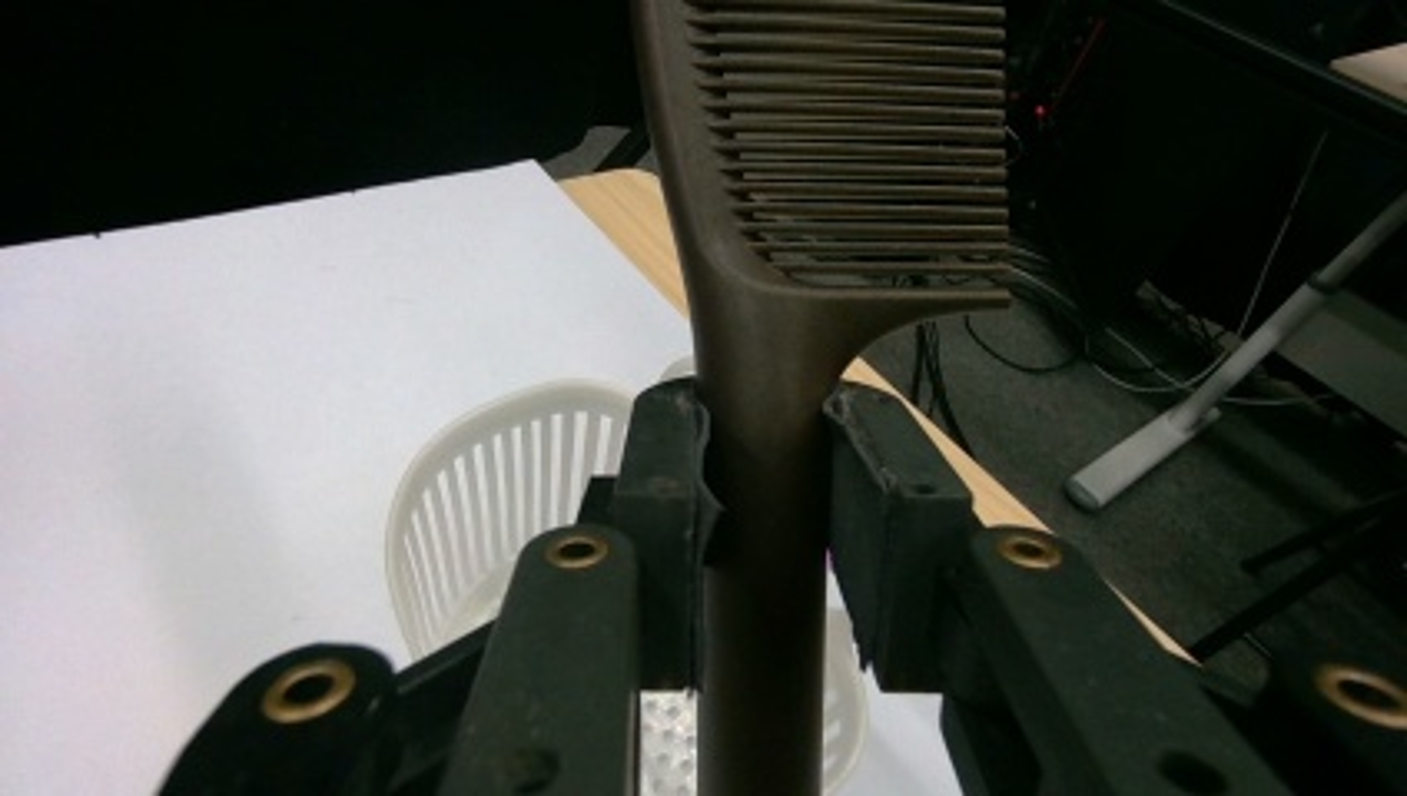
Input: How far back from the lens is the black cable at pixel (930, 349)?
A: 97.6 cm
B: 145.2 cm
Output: B: 145.2 cm
